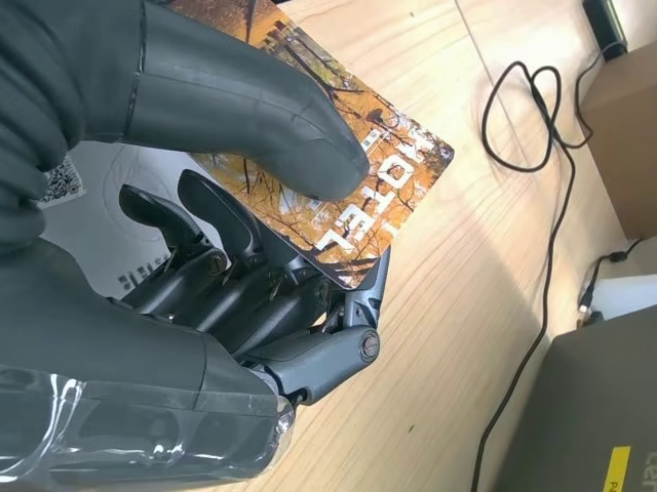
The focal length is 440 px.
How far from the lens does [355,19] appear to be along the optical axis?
0.344 m

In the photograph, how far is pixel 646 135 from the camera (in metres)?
0.583

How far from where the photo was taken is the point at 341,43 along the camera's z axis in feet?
1.082

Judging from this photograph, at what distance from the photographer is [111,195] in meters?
0.214

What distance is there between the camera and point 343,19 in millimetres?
335
